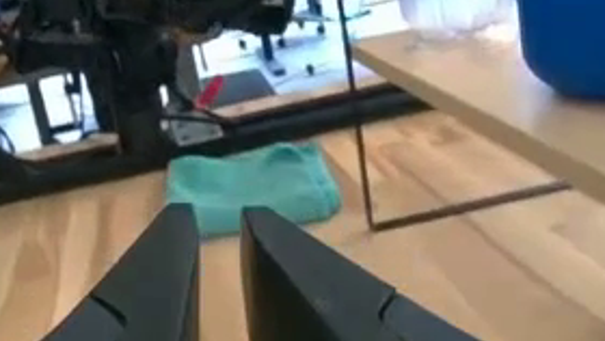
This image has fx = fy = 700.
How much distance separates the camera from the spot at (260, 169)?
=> About 0.671 m
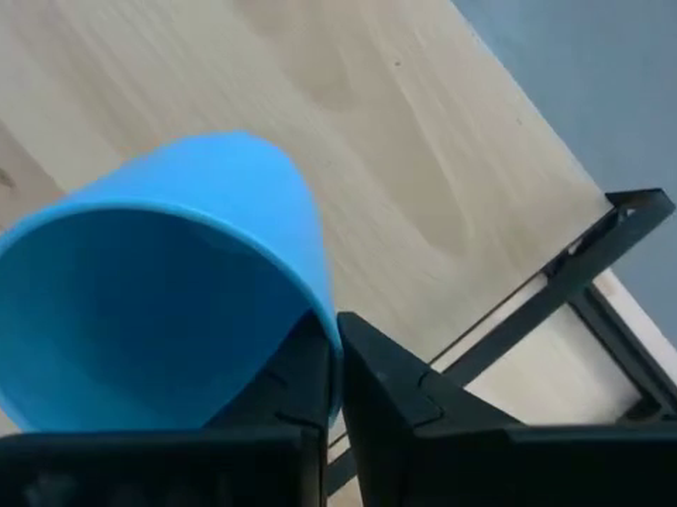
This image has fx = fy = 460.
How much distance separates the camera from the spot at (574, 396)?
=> About 0.397 m
